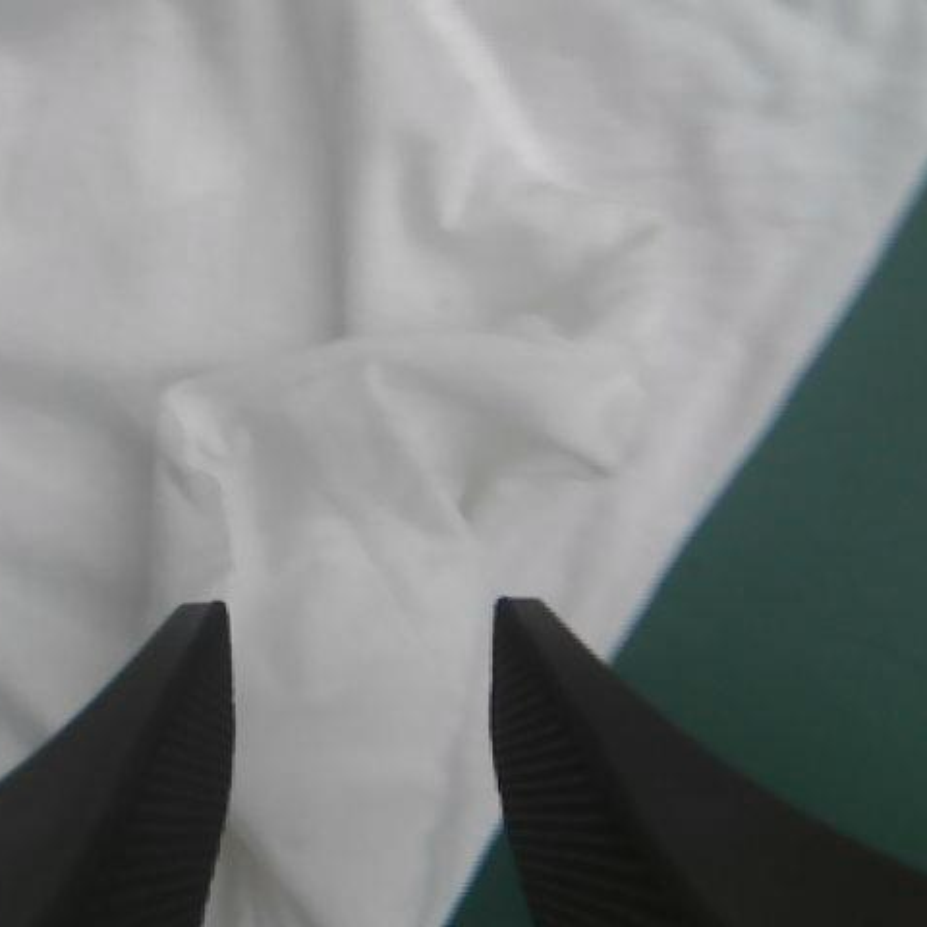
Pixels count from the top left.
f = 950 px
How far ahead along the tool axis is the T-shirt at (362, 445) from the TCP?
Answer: Around 7.9 cm to go.
